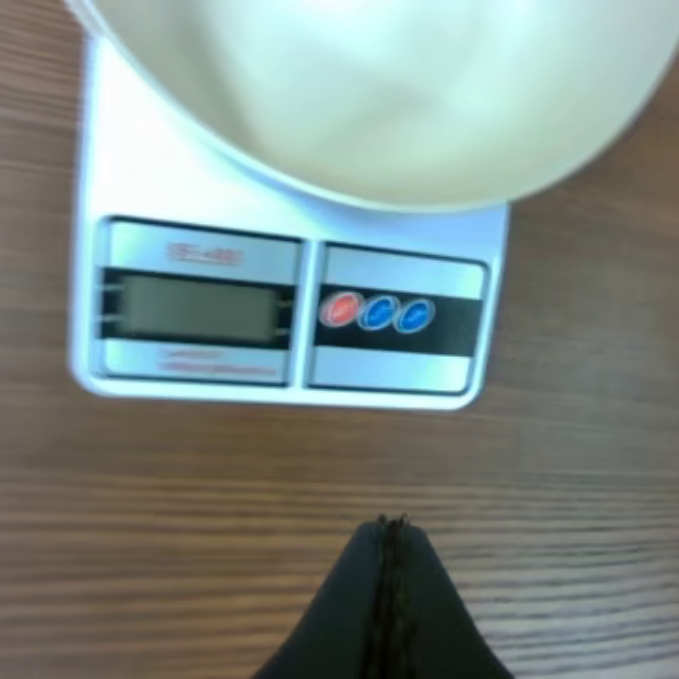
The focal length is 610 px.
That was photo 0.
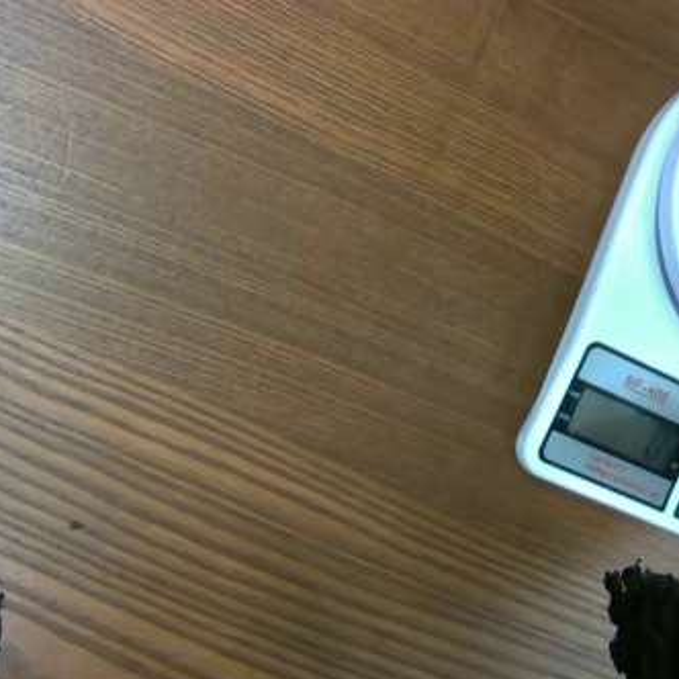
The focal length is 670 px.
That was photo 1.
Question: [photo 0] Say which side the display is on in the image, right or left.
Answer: Left.

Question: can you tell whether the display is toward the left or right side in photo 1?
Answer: Right.

